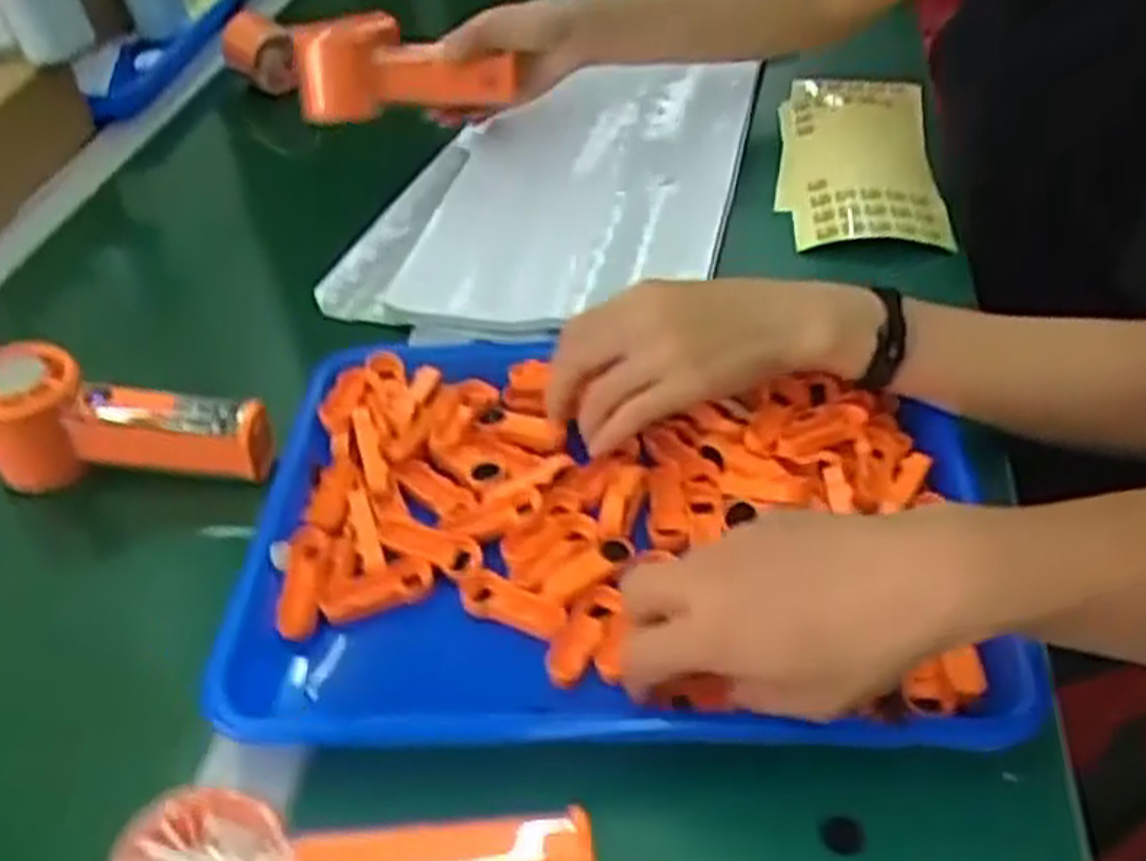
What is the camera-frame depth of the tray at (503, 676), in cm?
48.7
